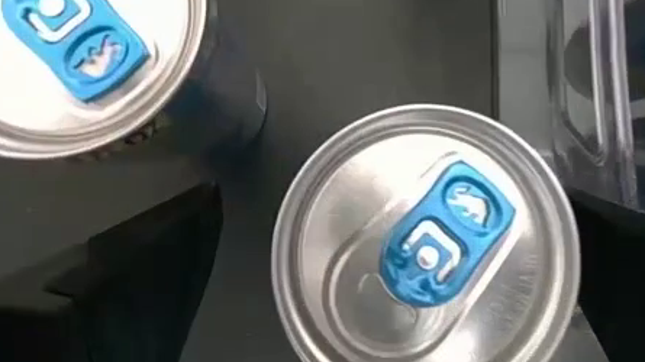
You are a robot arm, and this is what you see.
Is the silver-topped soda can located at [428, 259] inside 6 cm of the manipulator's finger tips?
Yes
